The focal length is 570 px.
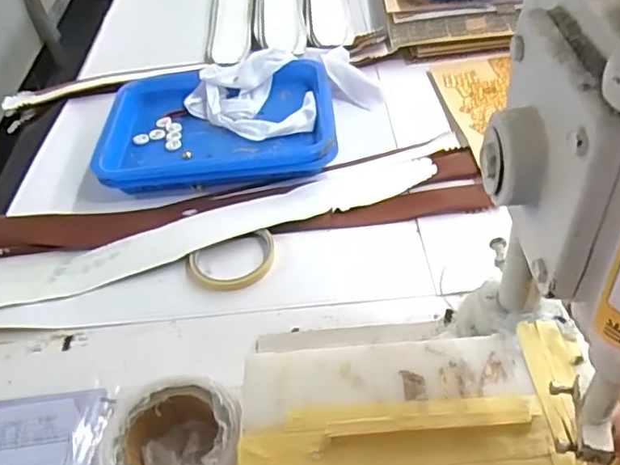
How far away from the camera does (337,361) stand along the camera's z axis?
42.4 centimetres

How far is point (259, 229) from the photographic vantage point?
1.984 ft

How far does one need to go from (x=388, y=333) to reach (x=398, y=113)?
329 mm

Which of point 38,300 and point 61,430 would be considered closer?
point 61,430

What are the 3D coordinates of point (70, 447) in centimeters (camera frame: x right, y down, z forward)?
(-19.0, 17.1, 45.6)

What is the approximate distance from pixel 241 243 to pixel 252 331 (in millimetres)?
113

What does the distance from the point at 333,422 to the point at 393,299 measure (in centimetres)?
18.1

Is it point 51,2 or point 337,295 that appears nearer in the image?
point 337,295

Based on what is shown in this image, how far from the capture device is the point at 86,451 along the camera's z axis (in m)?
0.450

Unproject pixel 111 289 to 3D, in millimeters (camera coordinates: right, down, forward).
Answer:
(-200, 57, 578)

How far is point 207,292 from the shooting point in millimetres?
560

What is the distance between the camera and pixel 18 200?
0.654m

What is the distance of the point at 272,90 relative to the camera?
2.486 feet

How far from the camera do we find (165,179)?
2.192 feet

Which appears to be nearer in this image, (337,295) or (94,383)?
(94,383)

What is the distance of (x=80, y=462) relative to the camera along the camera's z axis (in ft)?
1.463

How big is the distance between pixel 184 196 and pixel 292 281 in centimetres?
17.8

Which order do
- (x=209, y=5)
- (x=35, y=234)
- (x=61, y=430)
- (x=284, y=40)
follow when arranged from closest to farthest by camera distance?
(x=61, y=430)
(x=35, y=234)
(x=284, y=40)
(x=209, y=5)

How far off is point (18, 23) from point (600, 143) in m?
2.202

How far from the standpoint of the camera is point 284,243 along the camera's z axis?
23.48 inches

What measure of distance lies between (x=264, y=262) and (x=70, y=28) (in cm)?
205.0

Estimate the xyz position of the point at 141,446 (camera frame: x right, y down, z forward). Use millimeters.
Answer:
(-129, 163, 438)

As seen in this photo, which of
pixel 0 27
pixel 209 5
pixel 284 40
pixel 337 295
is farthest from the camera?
pixel 0 27
